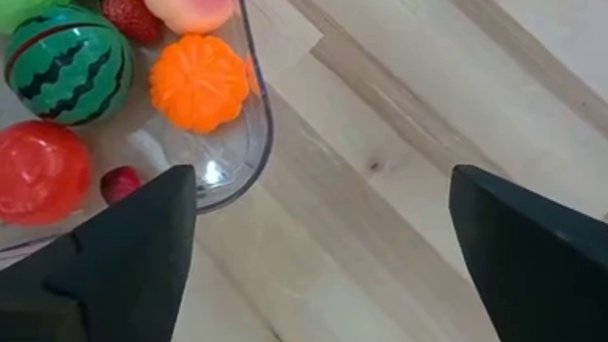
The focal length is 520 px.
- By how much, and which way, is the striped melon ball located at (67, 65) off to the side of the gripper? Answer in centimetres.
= left by 11.5
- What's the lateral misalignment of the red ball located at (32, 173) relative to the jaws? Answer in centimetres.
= left by 13.5
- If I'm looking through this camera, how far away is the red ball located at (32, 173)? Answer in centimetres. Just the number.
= 24.8
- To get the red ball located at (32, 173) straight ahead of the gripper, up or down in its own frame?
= down
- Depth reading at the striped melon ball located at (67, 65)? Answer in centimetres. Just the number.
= 24.1
